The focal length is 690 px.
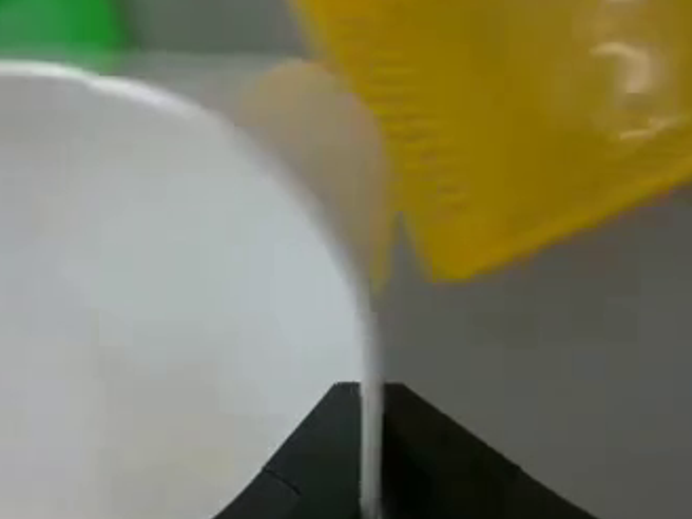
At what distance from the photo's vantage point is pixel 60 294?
0.591 feet

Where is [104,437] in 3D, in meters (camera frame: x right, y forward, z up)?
(-0.067, 0.183, -0.049)

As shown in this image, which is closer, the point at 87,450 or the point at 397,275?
the point at 87,450

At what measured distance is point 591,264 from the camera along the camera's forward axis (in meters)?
0.276

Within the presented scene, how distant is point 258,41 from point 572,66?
0.127m

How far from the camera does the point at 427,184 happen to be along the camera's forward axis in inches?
10.34

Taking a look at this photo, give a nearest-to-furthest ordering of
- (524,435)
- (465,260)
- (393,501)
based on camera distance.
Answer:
1. (393,501)
2. (465,260)
3. (524,435)

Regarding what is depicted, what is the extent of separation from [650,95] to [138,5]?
216 millimetres

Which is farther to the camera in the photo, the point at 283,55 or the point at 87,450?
the point at 283,55

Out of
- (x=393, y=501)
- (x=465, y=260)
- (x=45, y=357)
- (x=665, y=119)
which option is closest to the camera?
(x=393, y=501)

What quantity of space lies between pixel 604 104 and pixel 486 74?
46 mm

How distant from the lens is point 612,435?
0.924 ft

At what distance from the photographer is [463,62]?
0.277m

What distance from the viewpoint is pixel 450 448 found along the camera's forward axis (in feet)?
0.263

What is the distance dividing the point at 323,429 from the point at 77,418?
12.4 centimetres

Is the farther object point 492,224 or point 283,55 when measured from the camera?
point 283,55

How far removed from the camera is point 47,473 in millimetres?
184

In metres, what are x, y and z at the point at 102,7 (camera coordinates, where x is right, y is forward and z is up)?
(-0.106, 0.294, 0.109)

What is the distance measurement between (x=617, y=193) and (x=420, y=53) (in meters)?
0.102

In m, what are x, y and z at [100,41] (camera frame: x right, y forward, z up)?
(-0.106, 0.291, 0.094)

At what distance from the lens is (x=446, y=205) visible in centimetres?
25.8

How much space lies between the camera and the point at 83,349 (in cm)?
18.2

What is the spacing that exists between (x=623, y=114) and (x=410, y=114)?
0.079 m
